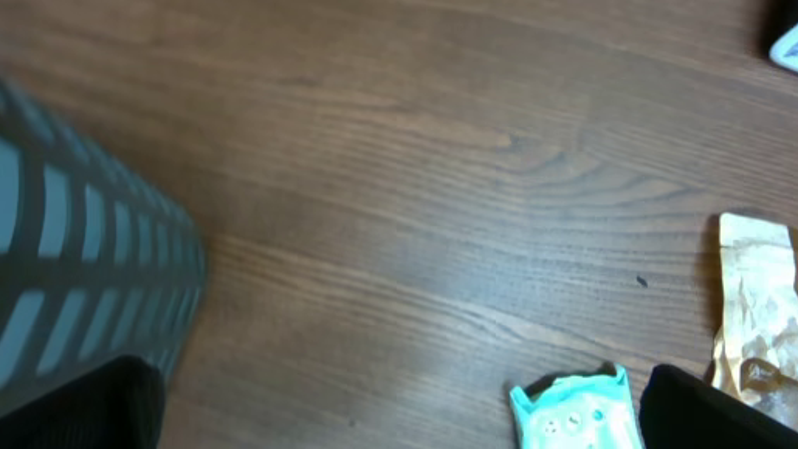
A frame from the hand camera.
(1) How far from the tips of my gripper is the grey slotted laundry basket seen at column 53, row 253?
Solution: 10.2cm
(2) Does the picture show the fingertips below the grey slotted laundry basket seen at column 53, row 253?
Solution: yes
